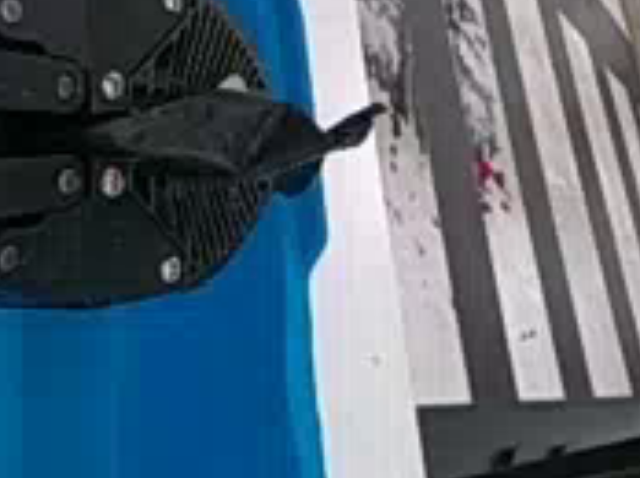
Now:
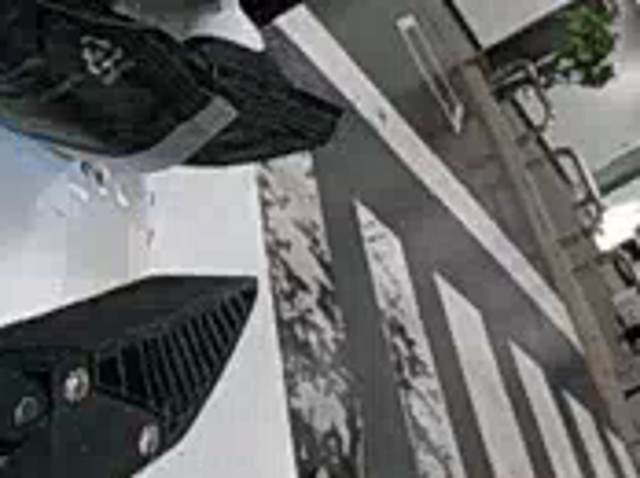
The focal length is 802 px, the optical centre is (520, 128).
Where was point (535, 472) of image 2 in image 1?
[569, 129]
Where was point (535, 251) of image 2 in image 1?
out of view
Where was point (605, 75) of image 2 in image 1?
out of view
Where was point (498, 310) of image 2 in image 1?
out of view
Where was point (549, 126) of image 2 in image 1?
out of view
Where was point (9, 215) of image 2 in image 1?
out of view
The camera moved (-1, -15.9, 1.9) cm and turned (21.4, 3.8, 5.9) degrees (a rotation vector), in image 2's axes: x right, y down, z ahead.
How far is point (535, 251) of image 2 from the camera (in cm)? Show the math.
In image 1: out of view, so can't triangulate
Estimated depth: about 727.6 cm
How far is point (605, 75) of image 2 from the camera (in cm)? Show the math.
In image 1: out of view, so can't triangulate
Estimated depth: about 897.7 cm
